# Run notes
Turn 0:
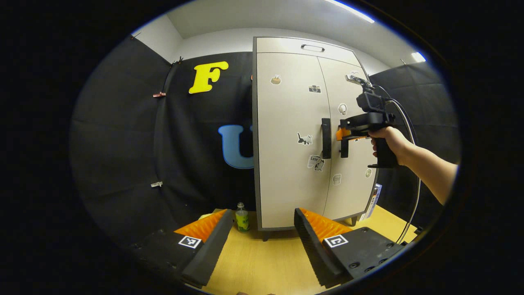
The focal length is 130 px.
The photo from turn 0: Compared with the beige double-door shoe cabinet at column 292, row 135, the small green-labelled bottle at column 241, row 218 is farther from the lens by 15.8 cm.
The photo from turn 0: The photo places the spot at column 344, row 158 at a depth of 40.7 cm.
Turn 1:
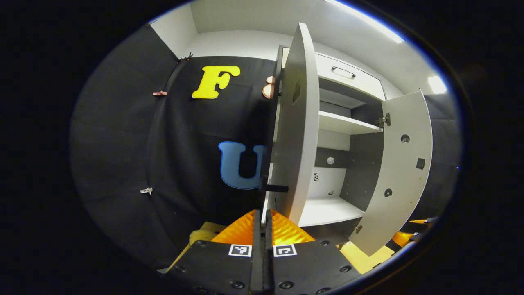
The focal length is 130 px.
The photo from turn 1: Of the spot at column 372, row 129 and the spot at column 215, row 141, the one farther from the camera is the spot at column 215, row 141.
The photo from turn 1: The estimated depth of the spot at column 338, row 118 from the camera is 37.5 cm.
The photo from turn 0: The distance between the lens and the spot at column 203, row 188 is 82.9 cm.
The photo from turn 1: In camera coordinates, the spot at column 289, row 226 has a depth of 9.8 cm.
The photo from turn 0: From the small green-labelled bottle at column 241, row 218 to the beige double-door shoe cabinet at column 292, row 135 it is 51.4 cm.
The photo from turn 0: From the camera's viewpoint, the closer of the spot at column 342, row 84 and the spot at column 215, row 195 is the spot at column 342, row 84.
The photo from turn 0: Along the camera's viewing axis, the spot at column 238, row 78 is 78.1 cm out.
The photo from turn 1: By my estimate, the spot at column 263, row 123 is 74.8 cm from the camera.
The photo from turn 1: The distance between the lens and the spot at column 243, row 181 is 74.8 cm.
